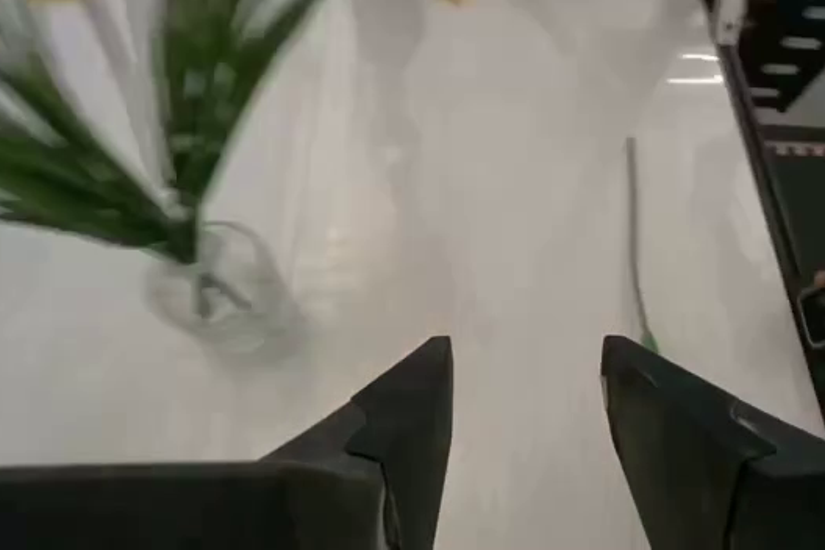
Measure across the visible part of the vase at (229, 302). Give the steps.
True size ~ 7.4 cm
Edge pixels: (191, 334), (274, 265)
Size in the image = sqrt((274 - 191)**2 + (334 - 265)**2) = 108 px
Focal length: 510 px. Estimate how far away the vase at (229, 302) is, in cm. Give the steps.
Depth = focal length * true size / size in the image = 510 * 7.4 / 108 = 34.9 cm
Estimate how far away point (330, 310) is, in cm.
37.3
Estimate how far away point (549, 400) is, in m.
0.361
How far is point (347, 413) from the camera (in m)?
0.072
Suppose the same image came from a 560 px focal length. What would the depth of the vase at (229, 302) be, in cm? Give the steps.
Depth = focal length * true size / size in the image = 560 * 7.4 / 108 = 38.4 cm
